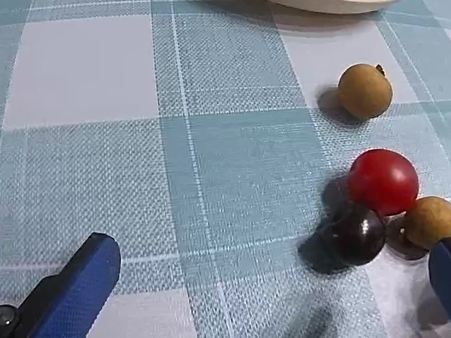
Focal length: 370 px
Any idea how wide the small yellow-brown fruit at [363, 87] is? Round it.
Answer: 3 centimetres
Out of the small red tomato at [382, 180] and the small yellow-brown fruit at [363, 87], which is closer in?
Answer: the small red tomato
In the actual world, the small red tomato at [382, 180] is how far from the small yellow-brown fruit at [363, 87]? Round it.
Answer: 6 centimetres
